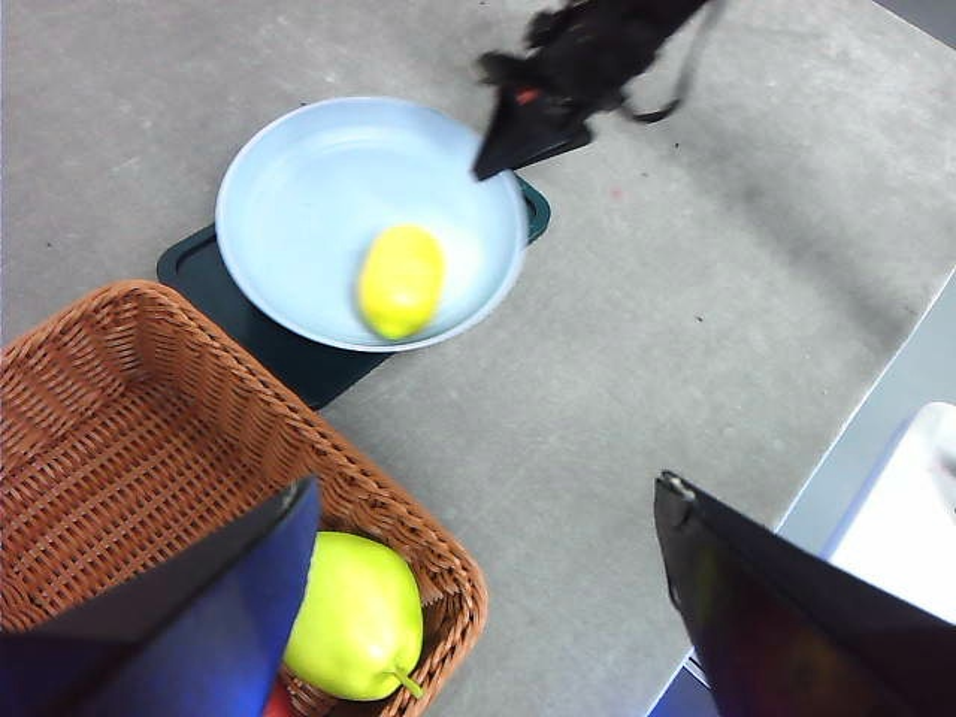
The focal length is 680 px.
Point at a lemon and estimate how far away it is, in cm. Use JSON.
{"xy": [401, 280], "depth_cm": 44.3}
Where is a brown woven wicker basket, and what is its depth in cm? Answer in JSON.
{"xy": [136, 448], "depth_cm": 40.8}
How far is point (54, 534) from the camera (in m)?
0.378
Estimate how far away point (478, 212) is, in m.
0.516
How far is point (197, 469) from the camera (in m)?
0.406
